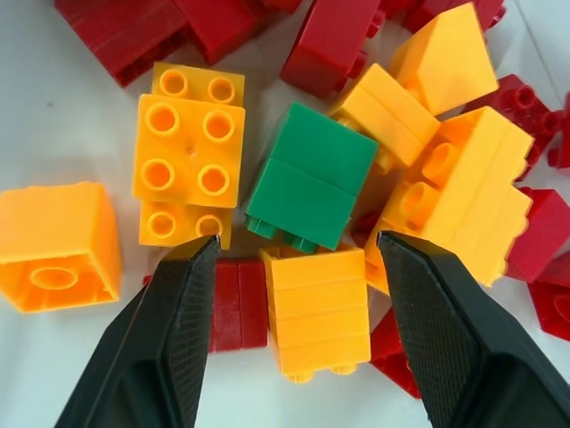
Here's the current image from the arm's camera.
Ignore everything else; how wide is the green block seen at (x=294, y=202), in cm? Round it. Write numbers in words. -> Three centimetres
